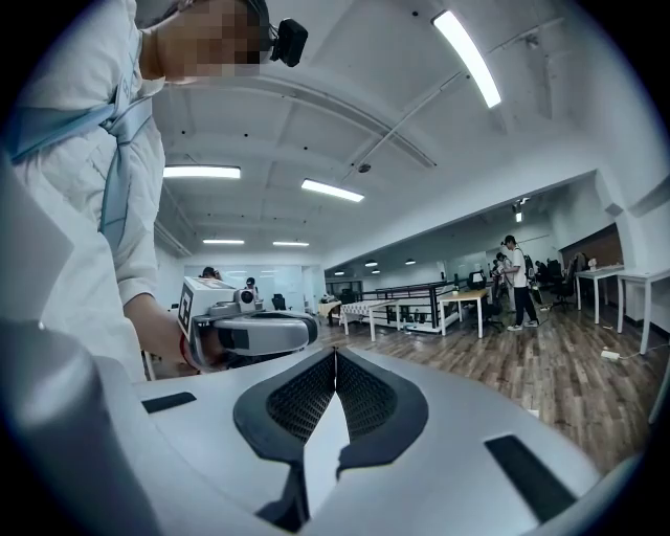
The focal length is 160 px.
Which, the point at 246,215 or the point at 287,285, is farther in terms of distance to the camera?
the point at 287,285

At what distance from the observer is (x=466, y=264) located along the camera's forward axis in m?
5.342

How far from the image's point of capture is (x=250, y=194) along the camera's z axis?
3.341 meters

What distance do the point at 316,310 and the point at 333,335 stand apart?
2135 millimetres

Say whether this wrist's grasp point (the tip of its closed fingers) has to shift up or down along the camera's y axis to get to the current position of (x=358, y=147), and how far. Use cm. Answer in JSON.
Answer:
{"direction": "up", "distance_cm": 225.3}

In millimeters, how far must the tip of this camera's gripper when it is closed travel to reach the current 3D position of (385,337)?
3472

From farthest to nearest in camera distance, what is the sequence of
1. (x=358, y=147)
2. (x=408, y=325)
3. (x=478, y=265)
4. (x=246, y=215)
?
(x=478, y=265) > (x=246, y=215) > (x=408, y=325) > (x=358, y=147)

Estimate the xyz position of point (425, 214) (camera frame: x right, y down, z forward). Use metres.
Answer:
(1.840, -1.127, 2.889)

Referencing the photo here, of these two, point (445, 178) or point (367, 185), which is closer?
point (445, 178)

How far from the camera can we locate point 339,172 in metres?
3.059

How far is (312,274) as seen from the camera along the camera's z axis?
5.954 m

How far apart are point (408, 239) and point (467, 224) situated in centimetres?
380.9

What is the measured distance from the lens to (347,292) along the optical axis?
190.66 inches

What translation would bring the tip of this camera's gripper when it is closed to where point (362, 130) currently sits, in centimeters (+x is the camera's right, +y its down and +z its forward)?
(45.2, -231.4, 196.6)

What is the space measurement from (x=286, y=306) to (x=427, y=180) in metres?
5.508

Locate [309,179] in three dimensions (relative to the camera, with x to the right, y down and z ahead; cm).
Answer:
(-40.3, -139.4, 225.3)

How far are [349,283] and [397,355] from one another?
3582 mm

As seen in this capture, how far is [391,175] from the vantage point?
3.099 meters

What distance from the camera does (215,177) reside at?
2539 mm

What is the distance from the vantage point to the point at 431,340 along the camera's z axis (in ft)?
7.933

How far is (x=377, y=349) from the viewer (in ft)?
8.383

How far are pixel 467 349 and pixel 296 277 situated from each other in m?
5.231

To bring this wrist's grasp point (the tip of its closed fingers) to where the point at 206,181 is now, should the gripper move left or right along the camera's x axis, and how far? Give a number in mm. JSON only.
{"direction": "left", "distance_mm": 2727}

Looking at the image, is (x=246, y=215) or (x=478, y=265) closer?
(x=246, y=215)

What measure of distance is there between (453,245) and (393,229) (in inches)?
143.02

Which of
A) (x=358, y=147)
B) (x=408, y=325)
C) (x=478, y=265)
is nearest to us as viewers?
(x=358, y=147)

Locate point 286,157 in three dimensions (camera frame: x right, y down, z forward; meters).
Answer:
(-0.907, -2.070, 2.513)
